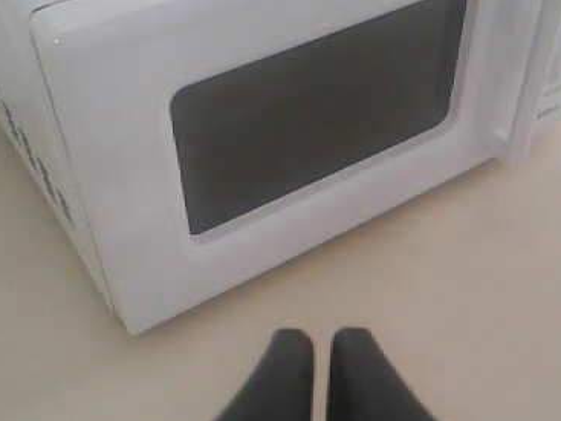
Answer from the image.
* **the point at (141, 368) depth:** 50 cm.
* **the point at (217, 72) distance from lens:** 40 cm.
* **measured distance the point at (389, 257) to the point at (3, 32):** 30 cm.
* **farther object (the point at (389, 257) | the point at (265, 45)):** The point at (389, 257).
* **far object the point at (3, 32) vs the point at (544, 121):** The point at (544, 121).
